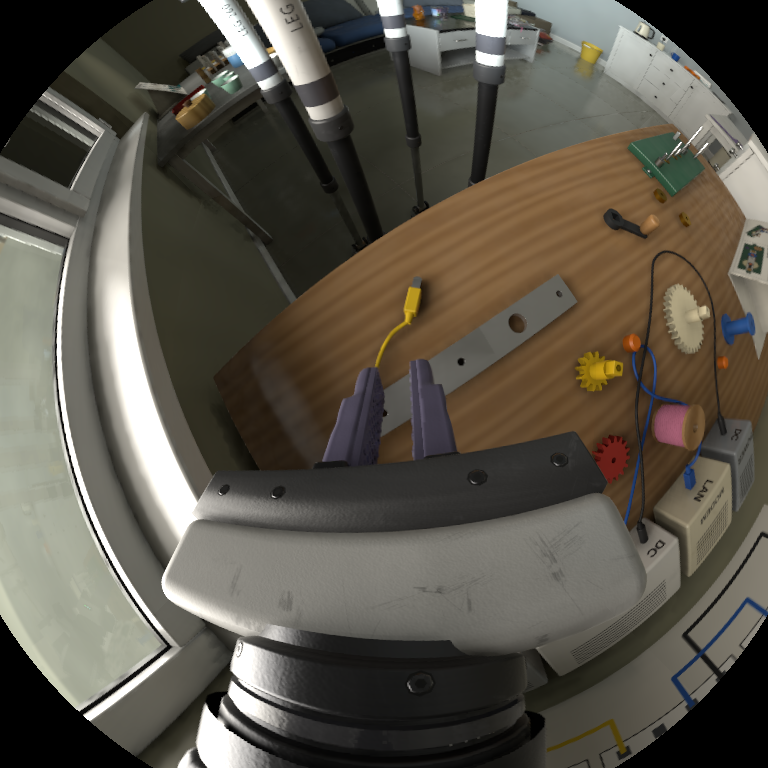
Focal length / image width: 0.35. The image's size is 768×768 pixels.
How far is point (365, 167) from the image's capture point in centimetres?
108.3

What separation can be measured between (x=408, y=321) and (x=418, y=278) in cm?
4.6

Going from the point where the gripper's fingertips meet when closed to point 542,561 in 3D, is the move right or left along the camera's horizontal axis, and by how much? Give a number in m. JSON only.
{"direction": "right", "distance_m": 0.020}

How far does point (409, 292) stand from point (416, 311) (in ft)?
0.067

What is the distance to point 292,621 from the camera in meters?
0.033

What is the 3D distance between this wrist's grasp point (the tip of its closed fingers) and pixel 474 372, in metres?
0.117

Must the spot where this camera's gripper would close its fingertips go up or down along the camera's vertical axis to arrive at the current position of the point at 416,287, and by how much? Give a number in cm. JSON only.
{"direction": "up", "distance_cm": 9.0}

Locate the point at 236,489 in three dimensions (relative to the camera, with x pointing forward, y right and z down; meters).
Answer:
(0.067, -0.043, 0.031)

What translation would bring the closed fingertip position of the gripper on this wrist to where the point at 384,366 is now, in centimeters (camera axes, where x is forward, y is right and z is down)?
(11.1, -0.7, -1.4)

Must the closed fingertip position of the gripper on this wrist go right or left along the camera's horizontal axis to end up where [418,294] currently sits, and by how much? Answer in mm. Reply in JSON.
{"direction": "right", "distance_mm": 25}

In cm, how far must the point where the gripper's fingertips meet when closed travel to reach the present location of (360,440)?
6.2

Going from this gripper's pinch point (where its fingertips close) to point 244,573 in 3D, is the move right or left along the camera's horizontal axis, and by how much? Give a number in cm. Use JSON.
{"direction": "left", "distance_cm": 3.7}

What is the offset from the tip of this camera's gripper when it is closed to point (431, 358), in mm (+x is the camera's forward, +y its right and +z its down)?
(103, 38, -22)

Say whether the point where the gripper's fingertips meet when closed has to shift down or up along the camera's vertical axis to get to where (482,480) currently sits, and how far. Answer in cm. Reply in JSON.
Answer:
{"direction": "down", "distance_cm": 2.4}

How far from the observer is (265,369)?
286mm

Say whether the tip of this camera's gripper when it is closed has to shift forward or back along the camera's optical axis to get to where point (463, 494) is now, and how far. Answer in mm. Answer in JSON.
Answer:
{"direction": "back", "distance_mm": 100}

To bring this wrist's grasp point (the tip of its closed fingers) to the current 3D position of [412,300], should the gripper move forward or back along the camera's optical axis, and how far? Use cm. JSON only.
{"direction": "forward", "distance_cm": 9.2}

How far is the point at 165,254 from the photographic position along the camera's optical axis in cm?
36.5

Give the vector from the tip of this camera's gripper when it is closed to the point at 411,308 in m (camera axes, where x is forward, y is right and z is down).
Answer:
(0.092, 0.018, -0.067)
